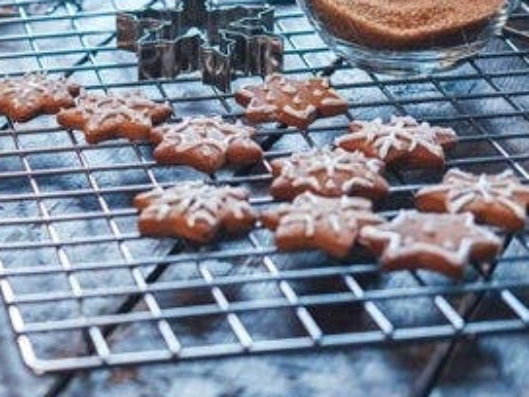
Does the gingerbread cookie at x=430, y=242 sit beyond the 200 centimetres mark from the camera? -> no
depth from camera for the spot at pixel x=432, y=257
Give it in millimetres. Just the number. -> 1051
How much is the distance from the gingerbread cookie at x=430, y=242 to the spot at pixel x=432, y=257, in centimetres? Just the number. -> 1.0
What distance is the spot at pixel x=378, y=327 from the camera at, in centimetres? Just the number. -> 104.0
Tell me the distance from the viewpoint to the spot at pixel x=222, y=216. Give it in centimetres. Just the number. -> 110.3
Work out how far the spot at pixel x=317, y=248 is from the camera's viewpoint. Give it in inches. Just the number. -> 42.5
